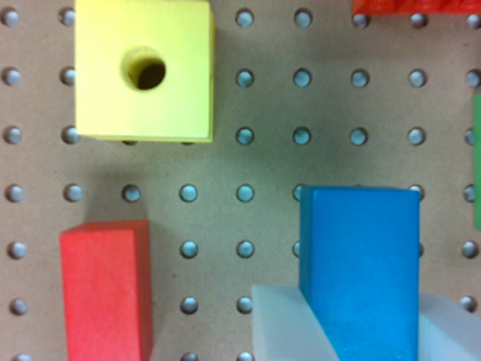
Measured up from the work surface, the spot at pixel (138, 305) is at 2.8 centimetres.
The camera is 20.5 centimetres above the work surface.
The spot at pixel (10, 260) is 0.0 centimetres above the work surface.
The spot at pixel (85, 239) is 3.0 centimetres above the work surface.
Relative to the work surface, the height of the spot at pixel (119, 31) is 3.2 centimetres.
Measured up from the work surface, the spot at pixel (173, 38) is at 3.1 centimetres.
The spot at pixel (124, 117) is 3.1 centimetres above the work surface.
